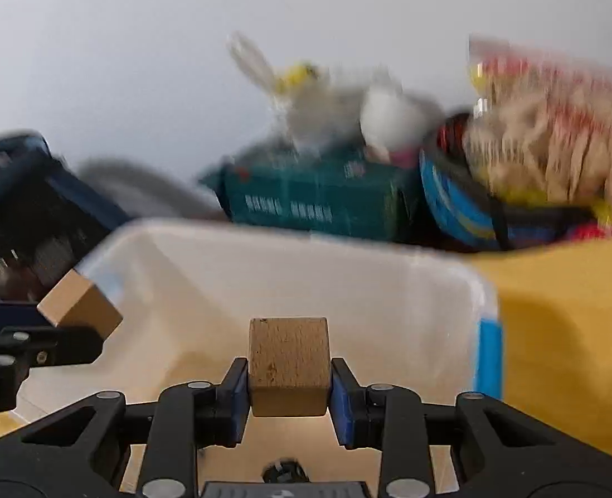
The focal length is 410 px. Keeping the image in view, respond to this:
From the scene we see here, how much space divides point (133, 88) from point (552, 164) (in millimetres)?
799

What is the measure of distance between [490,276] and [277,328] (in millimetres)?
274

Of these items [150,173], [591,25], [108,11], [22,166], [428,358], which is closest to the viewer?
[428,358]

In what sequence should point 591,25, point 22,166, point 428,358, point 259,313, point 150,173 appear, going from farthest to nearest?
point 150,173 > point 22,166 > point 591,25 > point 259,313 > point 428,358

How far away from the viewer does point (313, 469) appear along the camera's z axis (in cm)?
26.1

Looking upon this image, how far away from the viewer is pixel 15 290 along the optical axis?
2.339ft

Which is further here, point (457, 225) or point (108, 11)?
point (108, 11)

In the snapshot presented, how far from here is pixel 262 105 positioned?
68.7 cm

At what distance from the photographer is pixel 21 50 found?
90.3 cm

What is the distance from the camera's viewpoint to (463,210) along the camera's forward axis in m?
0.419

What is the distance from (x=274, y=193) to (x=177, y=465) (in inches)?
19.05

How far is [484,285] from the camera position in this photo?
0.209 metres

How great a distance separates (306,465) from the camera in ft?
0.865

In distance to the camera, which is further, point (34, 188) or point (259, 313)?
point (34, 188)

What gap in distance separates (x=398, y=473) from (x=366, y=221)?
43.3 cm

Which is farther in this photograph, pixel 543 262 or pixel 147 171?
pixel 147 171

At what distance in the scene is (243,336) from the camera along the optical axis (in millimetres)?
319

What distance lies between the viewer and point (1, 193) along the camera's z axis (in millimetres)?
495

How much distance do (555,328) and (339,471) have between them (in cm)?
20.1

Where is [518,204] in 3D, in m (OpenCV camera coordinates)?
(0.219, -0.048, 0.389)

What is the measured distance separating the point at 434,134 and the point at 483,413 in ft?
1.458

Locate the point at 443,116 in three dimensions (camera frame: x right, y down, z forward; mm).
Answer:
(187, -181, 527)

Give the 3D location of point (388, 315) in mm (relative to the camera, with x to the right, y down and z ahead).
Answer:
(52, 41, 257)
